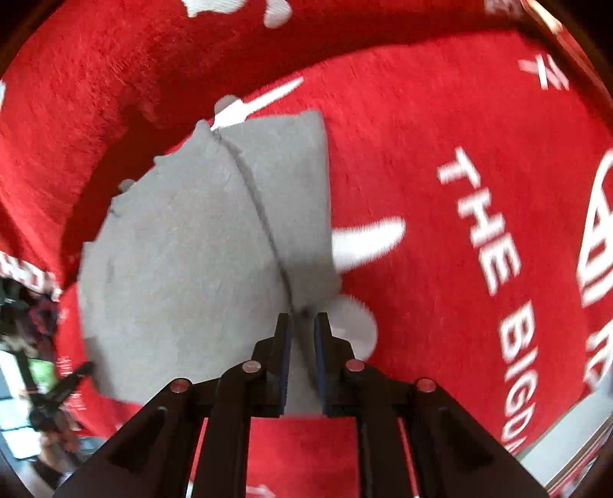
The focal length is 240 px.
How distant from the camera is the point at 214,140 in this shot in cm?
21.6

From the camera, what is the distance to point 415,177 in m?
0.155

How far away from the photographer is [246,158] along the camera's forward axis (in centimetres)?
19.4

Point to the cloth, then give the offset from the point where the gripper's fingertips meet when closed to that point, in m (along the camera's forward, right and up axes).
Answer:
(441,134), offset (0.024, 0.117, 0.142)

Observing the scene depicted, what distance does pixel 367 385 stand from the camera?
0.068 metres

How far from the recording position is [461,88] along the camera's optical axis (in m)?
0.150

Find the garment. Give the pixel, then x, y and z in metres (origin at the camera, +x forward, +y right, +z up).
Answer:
(199, 245), at (0.200, -0.092, 0.013)

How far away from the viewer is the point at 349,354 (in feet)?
0.294

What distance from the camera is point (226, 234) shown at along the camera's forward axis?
7.45 inches

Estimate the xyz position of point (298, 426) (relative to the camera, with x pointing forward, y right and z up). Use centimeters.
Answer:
(16.5, -0.2, -14.1)

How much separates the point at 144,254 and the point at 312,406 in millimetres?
243

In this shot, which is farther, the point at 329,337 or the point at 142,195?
the point at 142,195

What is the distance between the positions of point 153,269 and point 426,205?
27.1cm

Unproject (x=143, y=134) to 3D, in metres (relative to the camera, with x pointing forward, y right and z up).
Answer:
(0.222, -0.203, 0.162)

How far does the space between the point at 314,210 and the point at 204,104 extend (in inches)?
8.21

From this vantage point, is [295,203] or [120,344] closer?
[295,203]

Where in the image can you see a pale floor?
(567,448)

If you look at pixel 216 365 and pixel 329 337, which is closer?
pixel 329 337

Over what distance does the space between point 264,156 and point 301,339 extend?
15.0 centimetres

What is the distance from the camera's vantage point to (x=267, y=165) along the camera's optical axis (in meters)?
0.183
